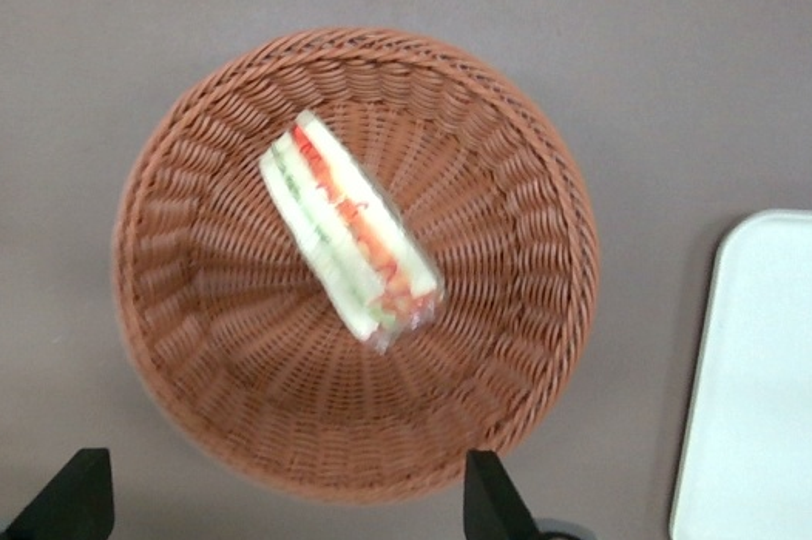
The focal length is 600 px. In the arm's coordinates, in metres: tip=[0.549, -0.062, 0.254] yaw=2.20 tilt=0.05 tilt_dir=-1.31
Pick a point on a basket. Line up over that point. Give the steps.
Basket: pixel (243, 351)
Going straight down, the gripper lands at: (335, 288)
Gap right in the picture ~ -0.064 m
Gap up in the picture ~ -0.042 m
Picture right, in the arm's axes = (cos(yaw), sin(yaw)) = (cos(2.20), sin(2.20)) = (-0.589, 0.808)
Picture up, in the arm's axes = (-sin(yaw), cos(yaw)) = (-0.808, -0.589)
Move = gap right * picture right + gap up * picture up = -0.064 * (-0.589, 0.808) + (-0.042) * (-0.808, -0.589) = (0.072, -0.027) m
Goal = tip + move = (0.549, -0.062) + (0.072, -0.027) = (0.621, -0.089) m
Length of the move = sqrt(0.072**2 + (-0.027)**2) = 0.077 m
Lined up already (within 0.02 m)? 0.077 >= 0.02, so no
